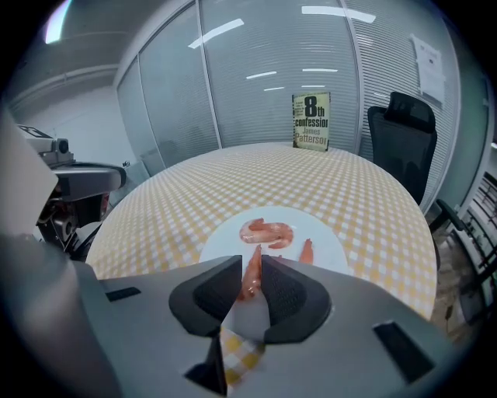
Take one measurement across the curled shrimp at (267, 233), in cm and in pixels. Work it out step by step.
True size ≈ 6.6 cm
Edges: (240, 228), (293, 238)
Apparent size = √((293 − 240)² + (238 − 228)²) = 54 px
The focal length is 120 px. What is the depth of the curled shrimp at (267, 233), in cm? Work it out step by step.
Depth = focal length × true size ÷ apparent size = 120 × 6.6 ÷ 54 = 14.7 cm
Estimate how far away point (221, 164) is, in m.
0.445
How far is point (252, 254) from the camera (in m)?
0.118
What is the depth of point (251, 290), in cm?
9.9
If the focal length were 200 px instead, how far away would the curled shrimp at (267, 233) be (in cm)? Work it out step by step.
Depth = focal length × true size ÷ apparent size = 200 × 6.6 ÷ 54 = 24.4 cm
